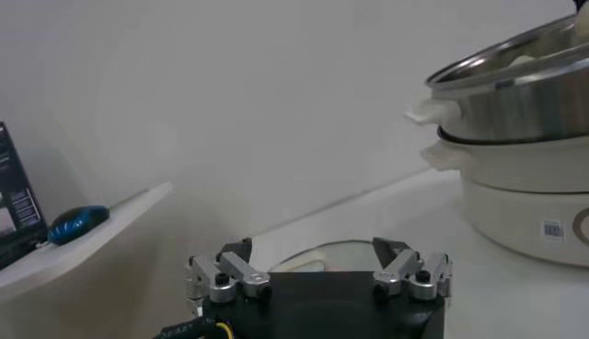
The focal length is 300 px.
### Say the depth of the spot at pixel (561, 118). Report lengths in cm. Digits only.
25.4

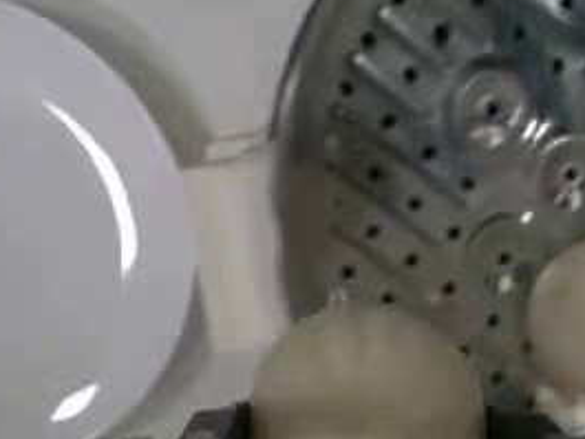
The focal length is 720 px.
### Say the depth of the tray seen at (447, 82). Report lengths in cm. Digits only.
33.3

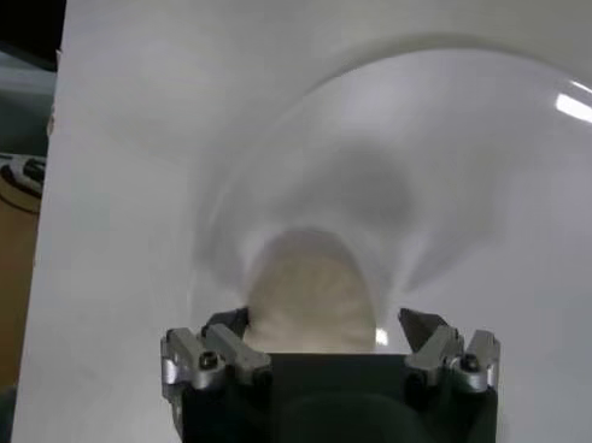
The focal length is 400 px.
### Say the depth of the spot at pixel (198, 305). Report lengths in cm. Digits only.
23.9

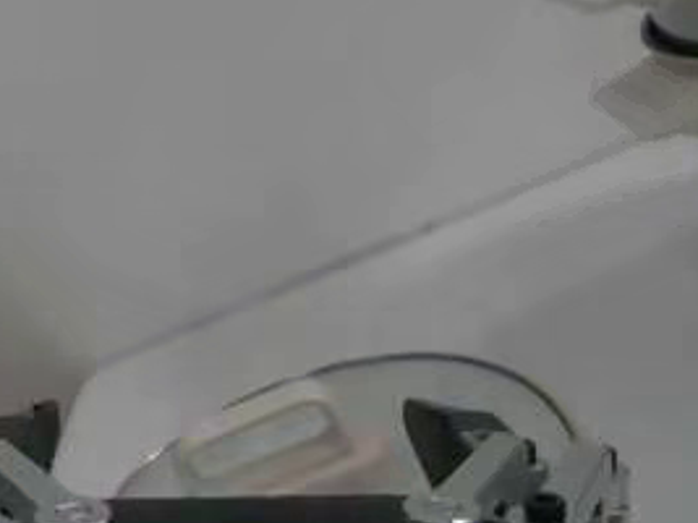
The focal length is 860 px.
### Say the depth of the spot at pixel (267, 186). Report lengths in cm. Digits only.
69.9

